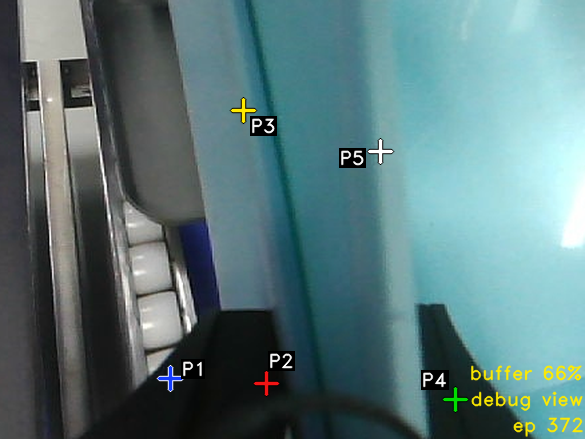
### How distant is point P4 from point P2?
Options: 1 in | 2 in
1 in

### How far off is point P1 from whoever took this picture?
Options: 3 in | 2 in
3 in

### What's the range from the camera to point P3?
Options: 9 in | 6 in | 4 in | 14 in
4 in

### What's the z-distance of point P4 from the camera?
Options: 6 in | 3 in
3 in

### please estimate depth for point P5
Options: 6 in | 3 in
3 in

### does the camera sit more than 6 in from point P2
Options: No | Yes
No

